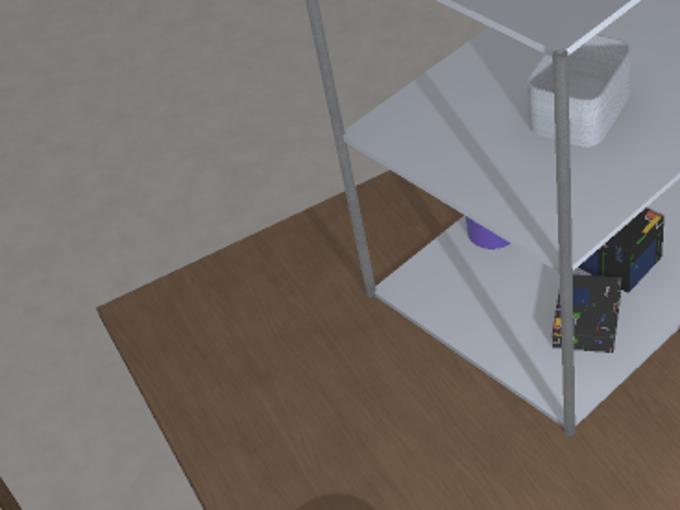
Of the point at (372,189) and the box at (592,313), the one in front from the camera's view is the box at (592,313).
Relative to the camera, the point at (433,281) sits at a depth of 1.49 m.
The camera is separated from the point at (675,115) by 1.26 m.
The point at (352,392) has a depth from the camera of 1.40 m.
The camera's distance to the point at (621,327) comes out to 1.40 m.
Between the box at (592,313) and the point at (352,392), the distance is 0.29 m.
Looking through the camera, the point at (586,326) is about 1.37 m away.
